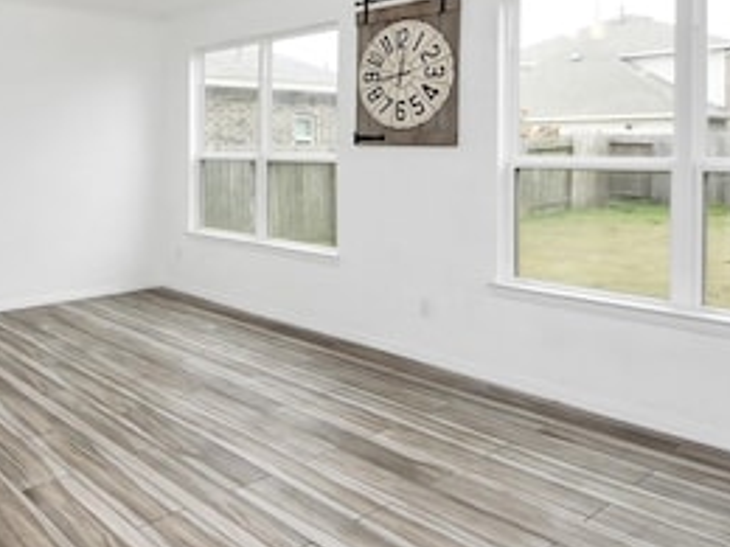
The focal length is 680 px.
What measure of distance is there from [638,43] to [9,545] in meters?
3.67

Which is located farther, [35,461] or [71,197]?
[71,197]

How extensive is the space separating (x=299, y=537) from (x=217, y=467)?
558 millimetres

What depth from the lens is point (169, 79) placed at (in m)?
5.93

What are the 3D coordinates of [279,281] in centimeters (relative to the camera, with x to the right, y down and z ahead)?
(-71, 5, 533)

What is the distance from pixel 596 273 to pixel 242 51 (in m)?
3.16

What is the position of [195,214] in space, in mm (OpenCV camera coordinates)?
(-1556, -530, 5994)

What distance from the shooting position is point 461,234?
173 inches

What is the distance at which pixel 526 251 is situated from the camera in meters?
4.31

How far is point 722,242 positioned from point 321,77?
2.62m

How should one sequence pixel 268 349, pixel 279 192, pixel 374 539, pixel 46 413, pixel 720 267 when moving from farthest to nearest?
pixel 279 192 > pixel 268 349 > pixel 720 267 > pixel 46 413 > pixel 374 539

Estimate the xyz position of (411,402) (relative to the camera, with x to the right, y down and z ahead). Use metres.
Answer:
(0.16, 0.64, 3.92)

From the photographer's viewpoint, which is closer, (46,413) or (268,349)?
(46,413)

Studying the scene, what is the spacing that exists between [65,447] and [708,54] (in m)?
3.49

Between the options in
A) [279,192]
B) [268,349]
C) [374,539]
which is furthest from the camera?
[279,192]

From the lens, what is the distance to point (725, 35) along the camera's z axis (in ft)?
12.0

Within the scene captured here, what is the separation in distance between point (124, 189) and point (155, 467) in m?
3.54

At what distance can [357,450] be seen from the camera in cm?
329

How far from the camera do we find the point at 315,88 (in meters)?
5.15

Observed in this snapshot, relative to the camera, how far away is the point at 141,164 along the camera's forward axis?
590 cm

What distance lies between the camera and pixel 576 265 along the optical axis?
4178mm

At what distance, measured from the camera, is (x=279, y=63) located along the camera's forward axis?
17.4ft
